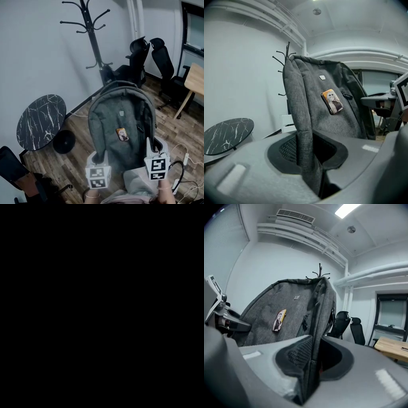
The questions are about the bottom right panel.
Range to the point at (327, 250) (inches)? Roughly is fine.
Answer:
52 inches
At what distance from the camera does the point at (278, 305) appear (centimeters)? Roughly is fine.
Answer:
20 centimeters
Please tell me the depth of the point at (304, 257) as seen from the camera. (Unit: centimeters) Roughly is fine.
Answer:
150 centimeters
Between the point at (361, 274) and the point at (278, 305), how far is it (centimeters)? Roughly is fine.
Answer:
162 centimeters
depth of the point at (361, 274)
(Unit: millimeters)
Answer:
892 millimeters
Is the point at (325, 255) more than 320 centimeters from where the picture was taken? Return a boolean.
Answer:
false
